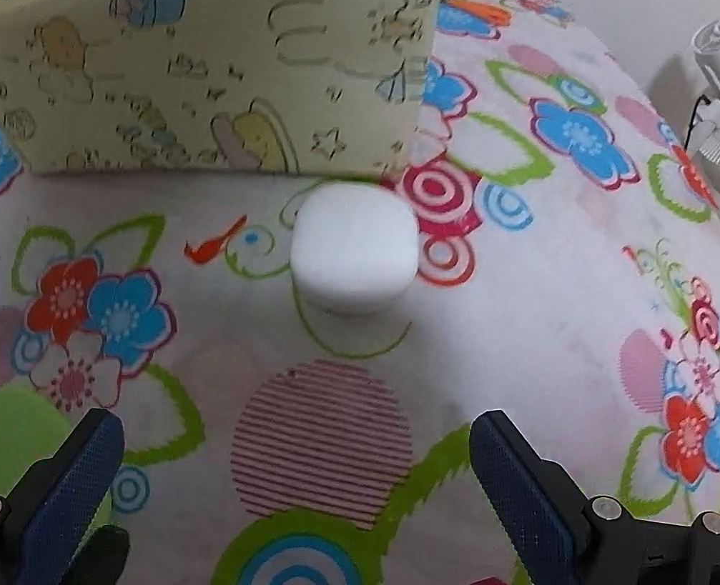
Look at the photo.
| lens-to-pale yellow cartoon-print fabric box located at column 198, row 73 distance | 0.139 m |
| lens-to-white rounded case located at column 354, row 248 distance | 0.155 m |
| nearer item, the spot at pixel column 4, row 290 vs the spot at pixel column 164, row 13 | The spot at pixel column 164, row 13 |
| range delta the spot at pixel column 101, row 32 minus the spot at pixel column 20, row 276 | -0.036 m |
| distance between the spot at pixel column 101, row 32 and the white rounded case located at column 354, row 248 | 0.123 m |
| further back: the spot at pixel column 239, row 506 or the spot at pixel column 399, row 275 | The spot at pixel column 399, row 275 |
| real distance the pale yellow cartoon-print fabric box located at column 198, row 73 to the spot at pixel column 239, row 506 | 0.150 m |
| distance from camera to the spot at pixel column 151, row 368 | 0.140 m |
